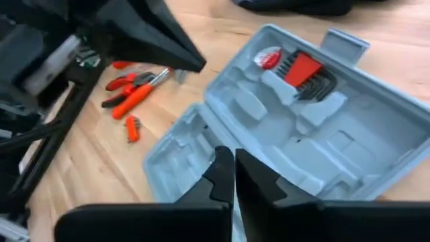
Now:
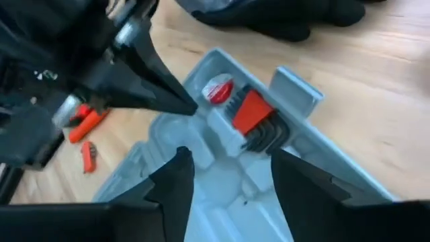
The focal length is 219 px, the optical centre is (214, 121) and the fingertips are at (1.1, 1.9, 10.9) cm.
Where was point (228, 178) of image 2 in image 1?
[281, 124]
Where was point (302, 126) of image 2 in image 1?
[351, 71]
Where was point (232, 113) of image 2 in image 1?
[283, 73]
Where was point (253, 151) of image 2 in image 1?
[305, 99]
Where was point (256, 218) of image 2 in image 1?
[309, 151]
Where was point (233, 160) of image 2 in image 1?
[286, 109]
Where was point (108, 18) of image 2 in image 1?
out of view
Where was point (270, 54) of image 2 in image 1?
[313, 29]
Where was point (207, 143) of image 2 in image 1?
[260, 99]
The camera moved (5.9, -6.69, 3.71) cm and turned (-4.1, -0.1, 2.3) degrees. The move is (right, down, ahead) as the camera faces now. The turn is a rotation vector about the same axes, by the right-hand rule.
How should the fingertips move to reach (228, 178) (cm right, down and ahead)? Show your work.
Same point in image 1: (281, 124)
Lens distortion: small
Corrected for the turn = (281, 124) rotated by (4.1, 0.1, -2.3) degrees = (281, 106)
Disparity in y = 106 - 178 = -72 px
Pixels from centre = 106 - 121 = -15 px
Depth = (focal length * move down - pixels from centre * move ahead) / disparity = (219 * (-6.69) - (-15) * 3.71) / (-72) = (-1465.11 - (-55.65)) / (-72) = -1409.46 / (-72) = 19.6 cm
Right of the camera = (x - centre x) * depth / focal length = (228 - 214) * 19.6 / 219 = 1.3 cm
Down from the camera = (y - centre y) * depth / focal length = (178 - 121) * 19.6 / 219 = 5.1 cm
Offset = (right, down, depth) - fingertips = (1.3, 5.1, 19.6) - (1.1, 1.9, 10.9) = (0.2, 3.2, 8.7) cm
Between the fingers? no
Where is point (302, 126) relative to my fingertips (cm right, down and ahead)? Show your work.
Same point in image 1: (351, 71)
Lens distortion: small
Corrected for the turn = (351, 71) rotated by (4.1, 0.1, -2.3) degrees = (352, 49)
Disparity in y = 49 - 126 = -77 px
Pixels from centre = 49 - 121 = -72 px
Depth = (focal length * move down - pixels from centre * move ahead) / disparity = (219 * (-6.69) - (-72) * 3.71) / (-77) = (-1465.11 - (-267.12)) / (-77) = -1197.99 / (-77) = 15.6 cm
Right of the camera = (x - centre x) * depth / focal length = (302 - 214) * 15.6 / 219 = 6.3 cm
Down from the camera = (y - centre y) * depth / focal length = (126 - 121) * 15.6 / 219 = 0.4 cm
Offset = (right, down, depth) - fingertips = (6.3, 0.4, 15.6) - (1.1, 1.9, 10.9) = (5.2, -1.5, 4.7) cm
Between the fingers? no
